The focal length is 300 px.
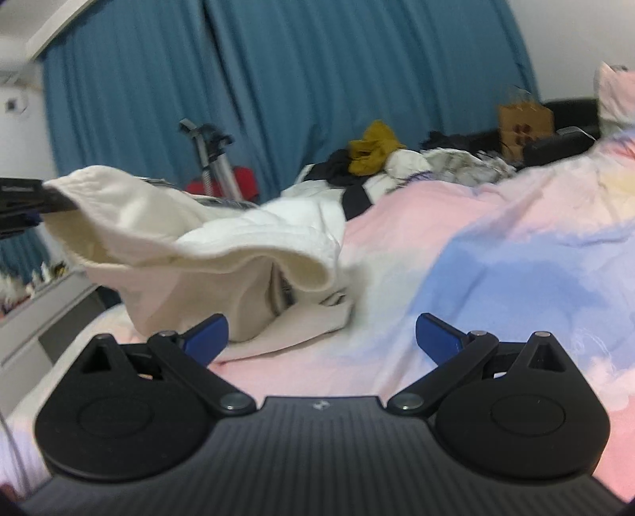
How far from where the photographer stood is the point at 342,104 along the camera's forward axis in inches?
54.95

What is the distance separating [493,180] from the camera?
0.96 meters

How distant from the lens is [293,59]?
1.30m

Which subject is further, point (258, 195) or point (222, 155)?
point (258, 195)

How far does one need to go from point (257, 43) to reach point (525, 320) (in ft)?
5.37

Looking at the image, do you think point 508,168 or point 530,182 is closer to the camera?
point 530,182

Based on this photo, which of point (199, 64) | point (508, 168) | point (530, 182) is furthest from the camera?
point (199, 64)

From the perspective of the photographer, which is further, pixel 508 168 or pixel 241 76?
pixel 241 76

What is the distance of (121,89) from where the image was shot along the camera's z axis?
4.237 ft

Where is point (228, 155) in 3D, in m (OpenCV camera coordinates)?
(-0.501, -0.503, 1.467)

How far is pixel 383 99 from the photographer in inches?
54.66

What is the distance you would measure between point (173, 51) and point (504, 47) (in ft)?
6.46

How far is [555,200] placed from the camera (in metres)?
0.38

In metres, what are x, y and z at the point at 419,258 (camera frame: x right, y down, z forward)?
(0.129, 0.011, 0.380)

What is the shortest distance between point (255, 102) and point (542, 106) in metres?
1.52

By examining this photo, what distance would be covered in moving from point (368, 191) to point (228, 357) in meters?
0.84

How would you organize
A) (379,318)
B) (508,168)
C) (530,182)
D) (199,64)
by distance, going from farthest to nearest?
(199,64), (508,168), (530,182), (379,318)

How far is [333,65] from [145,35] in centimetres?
118.2

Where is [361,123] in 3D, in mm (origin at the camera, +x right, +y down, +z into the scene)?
(203, -660, 1430)

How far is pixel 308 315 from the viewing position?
0.33 meters

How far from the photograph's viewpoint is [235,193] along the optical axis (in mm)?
1290

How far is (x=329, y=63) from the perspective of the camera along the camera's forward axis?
4.310ft

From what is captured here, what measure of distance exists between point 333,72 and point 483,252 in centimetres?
136.8
